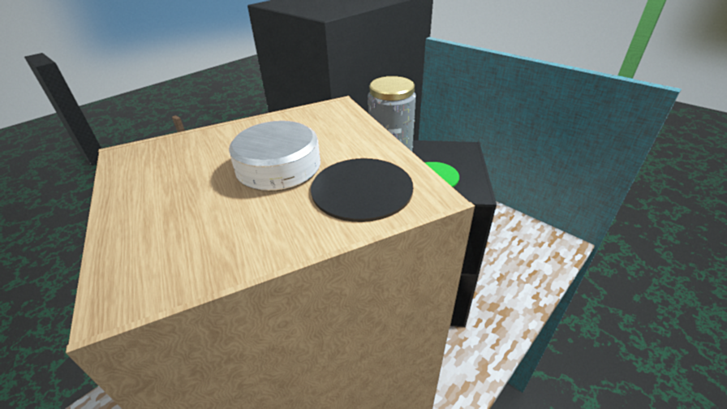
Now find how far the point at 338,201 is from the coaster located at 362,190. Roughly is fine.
0.03 m

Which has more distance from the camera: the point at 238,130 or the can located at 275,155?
the point at 238,130

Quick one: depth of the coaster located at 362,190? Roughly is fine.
0.34 m

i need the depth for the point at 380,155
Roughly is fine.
0.40 m

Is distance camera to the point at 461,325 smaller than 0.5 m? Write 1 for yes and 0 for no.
0

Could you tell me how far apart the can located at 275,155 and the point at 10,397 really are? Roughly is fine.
2.14 m

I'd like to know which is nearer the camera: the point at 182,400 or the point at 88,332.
the point at 88,332

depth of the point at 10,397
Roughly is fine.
1.63 m

